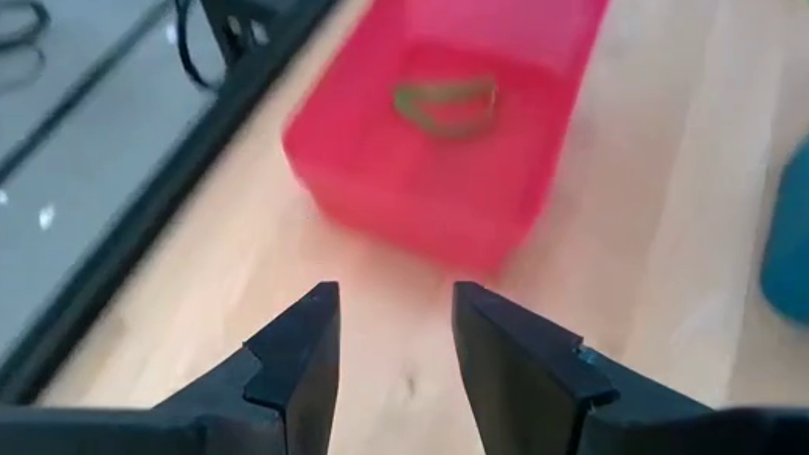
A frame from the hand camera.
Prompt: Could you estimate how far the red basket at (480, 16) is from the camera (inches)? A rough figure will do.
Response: About 13 in.

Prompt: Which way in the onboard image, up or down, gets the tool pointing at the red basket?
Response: Up.

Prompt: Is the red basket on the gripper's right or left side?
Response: Right.

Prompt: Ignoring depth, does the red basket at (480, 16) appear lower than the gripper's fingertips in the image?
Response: No.

